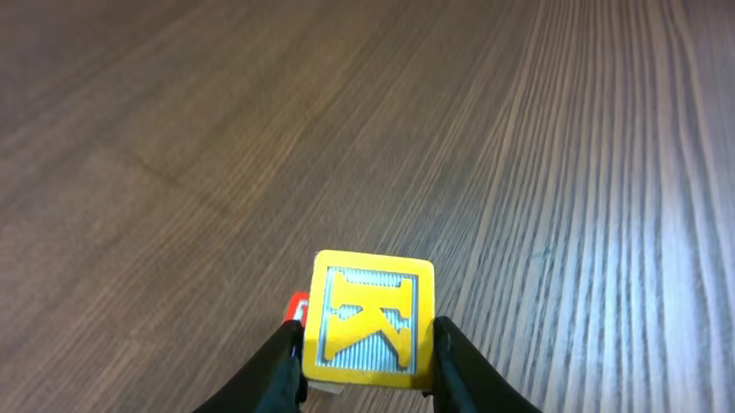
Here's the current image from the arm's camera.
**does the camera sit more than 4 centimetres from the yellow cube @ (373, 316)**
yes

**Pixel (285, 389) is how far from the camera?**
approximately 7.5 centimetres

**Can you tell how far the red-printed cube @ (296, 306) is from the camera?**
approximately 15.0 centimetres

